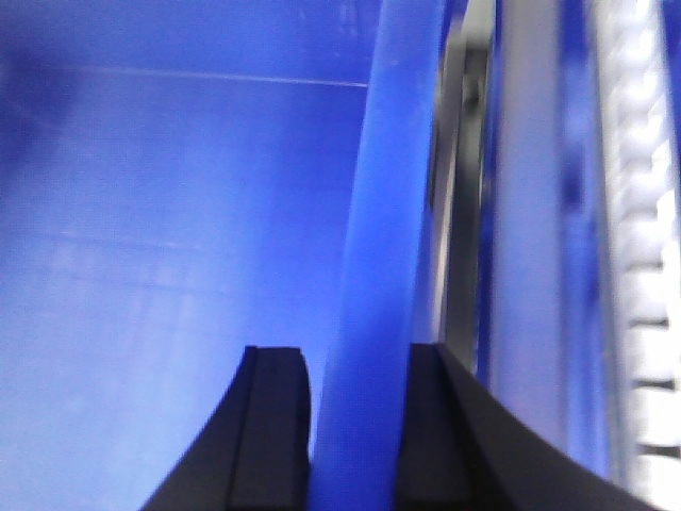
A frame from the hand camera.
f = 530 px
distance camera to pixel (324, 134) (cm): 30.5
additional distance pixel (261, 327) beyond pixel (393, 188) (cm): 15.5
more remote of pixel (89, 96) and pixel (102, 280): pixel (89, 96)
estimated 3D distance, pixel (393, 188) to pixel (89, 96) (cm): 28.6
